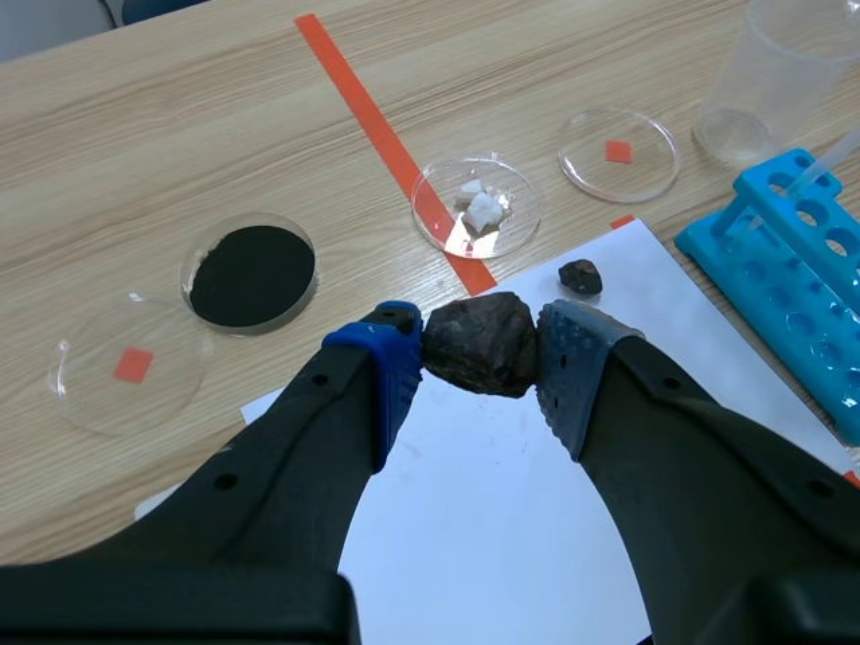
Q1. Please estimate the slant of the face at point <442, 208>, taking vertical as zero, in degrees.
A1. 90°

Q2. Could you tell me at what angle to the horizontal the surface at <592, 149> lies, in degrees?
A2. 0°

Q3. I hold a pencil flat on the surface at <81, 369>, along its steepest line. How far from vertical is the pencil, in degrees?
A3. 90°

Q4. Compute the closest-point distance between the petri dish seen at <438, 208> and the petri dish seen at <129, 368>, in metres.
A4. 0.16 m

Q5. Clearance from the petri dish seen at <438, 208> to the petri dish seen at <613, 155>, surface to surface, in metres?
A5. 0.03 m

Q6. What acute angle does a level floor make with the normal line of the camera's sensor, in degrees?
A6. 63°

